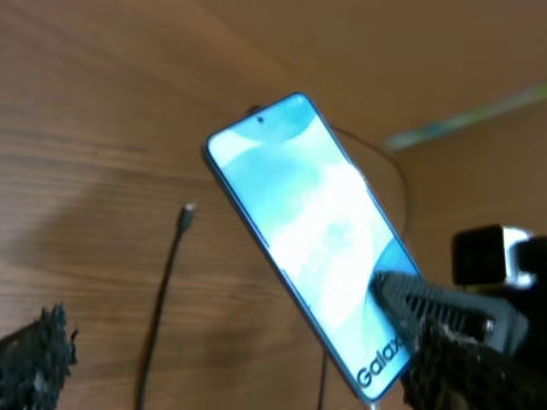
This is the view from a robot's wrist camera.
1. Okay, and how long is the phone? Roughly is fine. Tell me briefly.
The object referred to as the phone is roughly 16 centimetres long.
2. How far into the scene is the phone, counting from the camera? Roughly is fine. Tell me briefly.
From the lens, the phone is about 19 centimetres away.
